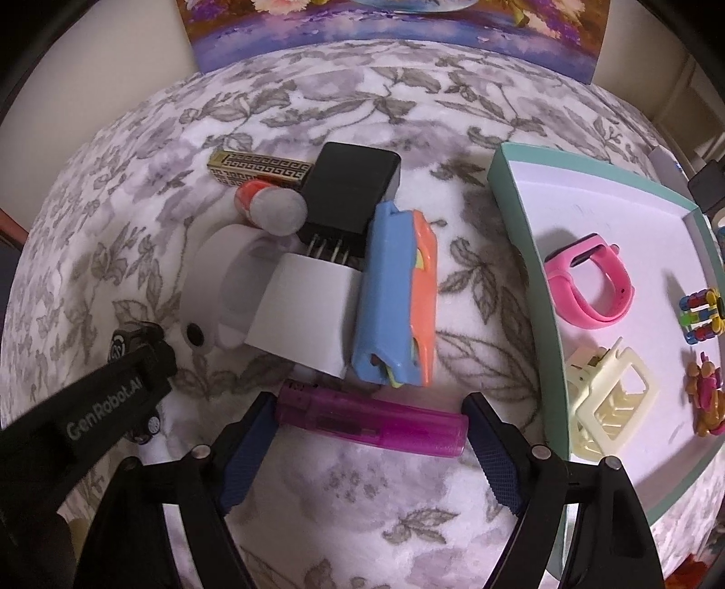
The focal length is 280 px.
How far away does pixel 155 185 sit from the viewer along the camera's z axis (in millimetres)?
171

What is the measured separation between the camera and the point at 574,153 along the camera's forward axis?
0.116 metres

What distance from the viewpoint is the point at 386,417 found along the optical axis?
10.3cm

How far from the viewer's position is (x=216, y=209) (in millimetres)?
155

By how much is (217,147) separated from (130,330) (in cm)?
15.8

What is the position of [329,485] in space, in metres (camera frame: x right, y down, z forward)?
(-0.018, 0.077, 0.111)

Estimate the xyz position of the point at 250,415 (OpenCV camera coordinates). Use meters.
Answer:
(-0.044, 0.036, 0.093)

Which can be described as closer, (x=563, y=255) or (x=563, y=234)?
(x=563, y=255)

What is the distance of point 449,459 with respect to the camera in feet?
0.366

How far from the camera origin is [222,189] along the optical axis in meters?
0.159

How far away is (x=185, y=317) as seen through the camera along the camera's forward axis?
9.3cm

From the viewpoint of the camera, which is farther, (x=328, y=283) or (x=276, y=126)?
(x=276, y=126)

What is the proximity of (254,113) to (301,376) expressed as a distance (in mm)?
225

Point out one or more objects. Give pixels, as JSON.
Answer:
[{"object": "floral painting", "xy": [399, 32]}]

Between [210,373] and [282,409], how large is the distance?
52mm

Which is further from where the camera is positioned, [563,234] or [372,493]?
[563,234]

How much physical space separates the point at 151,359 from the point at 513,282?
0.197 meters

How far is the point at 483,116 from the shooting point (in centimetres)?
16.5
